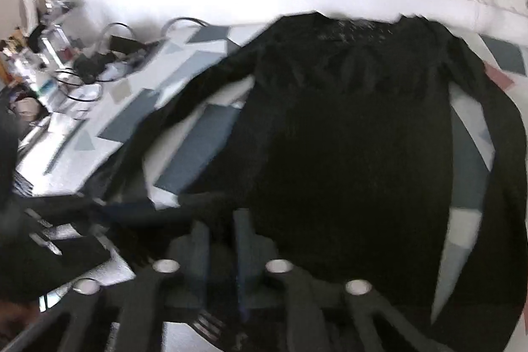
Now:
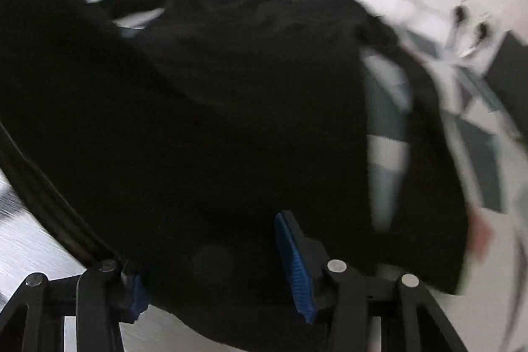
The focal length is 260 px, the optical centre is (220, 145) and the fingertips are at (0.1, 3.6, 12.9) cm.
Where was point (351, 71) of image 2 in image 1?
[438, 131]
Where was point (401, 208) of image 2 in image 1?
[458, 288]
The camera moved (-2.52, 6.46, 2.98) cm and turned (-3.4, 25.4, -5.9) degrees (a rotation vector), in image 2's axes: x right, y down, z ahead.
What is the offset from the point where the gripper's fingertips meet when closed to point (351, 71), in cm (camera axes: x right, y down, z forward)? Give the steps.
In image 1: (438, 131)
Lens distortion: too large to triangulate
Depth ≈ 22.3 cm
Right of the camera ≈ 12.7 cm
Down from the camera ≈ -7.2 cm
Offset = (right, down, depth) − fingertips = (12.7, -7.2, 22.3) − (0.1, 3.6, 12.9) = (12.6, -10.8, 9.4) cm
Between the fingers? no
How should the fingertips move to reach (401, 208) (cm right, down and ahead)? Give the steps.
In image 1: (458, 288)
Lens distortion: too large to triangulate
Depth ≈ 14.0 cm
Right of the camera ≈ 12.2 cm
Down from the camera ≈ 4.3 cm
Offset = (right, down, depth) − fingertips = (12.2, 4.3, 14.0) − (0.1, 3.6, 12.9) = (12.1, 0.7, 1.1) cm
Between the fingers? no
